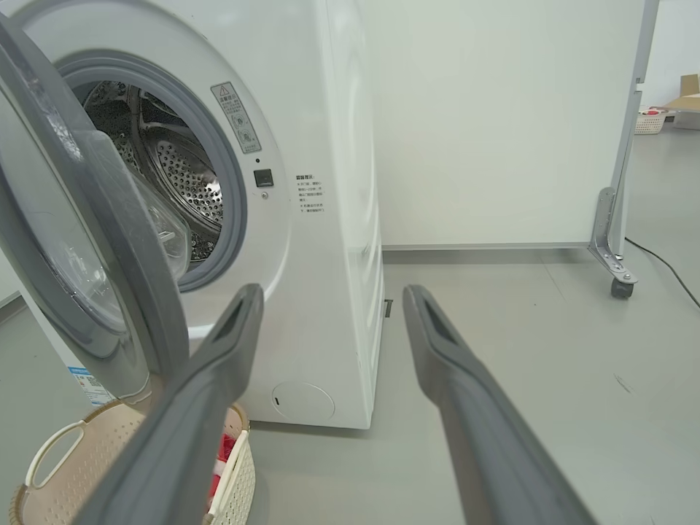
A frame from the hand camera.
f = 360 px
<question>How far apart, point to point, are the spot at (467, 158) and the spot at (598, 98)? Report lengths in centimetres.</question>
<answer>The segment joining the spot at (467, 158) and the spot at (598, 98) has a length of 31.2 centimetres.</answer>
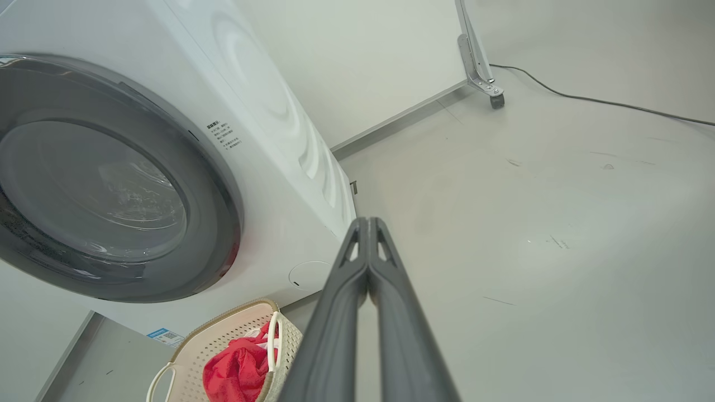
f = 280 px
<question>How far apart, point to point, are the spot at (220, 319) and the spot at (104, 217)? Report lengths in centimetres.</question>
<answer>The segment joining the spot at (220, 319) and the spot at (104, 217) has a length of 32.3 centimetres.</answer>
